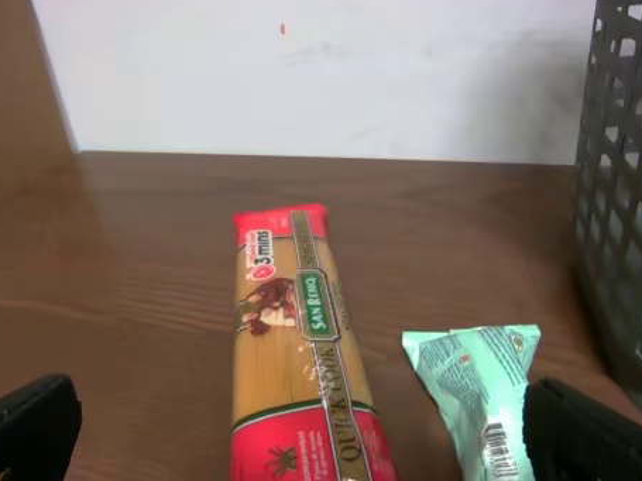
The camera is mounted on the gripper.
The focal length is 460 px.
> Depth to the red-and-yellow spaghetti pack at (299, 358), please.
28.4 cm.
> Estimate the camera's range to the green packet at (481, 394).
24.2 cm.
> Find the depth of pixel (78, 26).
60.8 cm.
